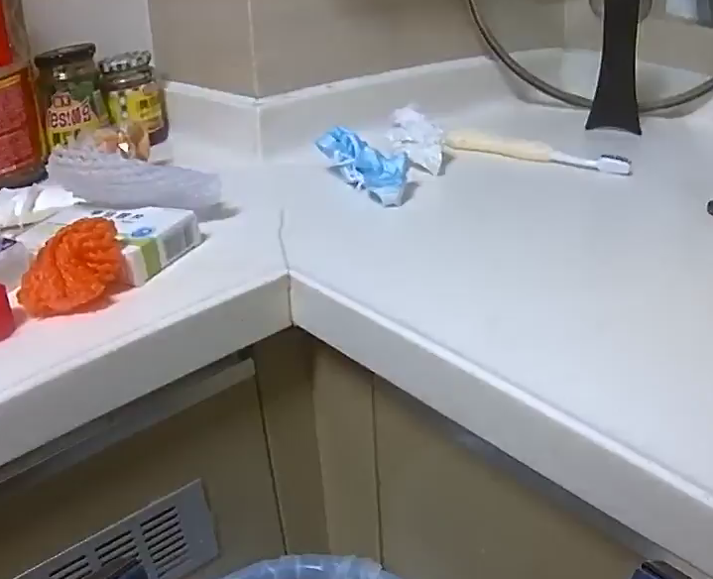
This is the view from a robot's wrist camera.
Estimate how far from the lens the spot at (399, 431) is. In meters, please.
The camera sees the spot at (399, 431) at a depth of 0.470 meters.
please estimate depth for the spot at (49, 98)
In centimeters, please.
In camera coordinates, the spot at (49, 98) has a depth of 69.2 centimeters.
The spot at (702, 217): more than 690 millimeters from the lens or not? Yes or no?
no
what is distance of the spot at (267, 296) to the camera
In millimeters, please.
Relative to the camera, the spot at (267, 296) sits at a depth of 461 millimeters.
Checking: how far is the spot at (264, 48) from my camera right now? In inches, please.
The range from the camera to the spot at (264, 48) is 25.5 inches.
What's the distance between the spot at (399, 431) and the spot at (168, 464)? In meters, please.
Going straight from the spot at (399, 431) to the spot at (168, 464) covers 0.156 meters.
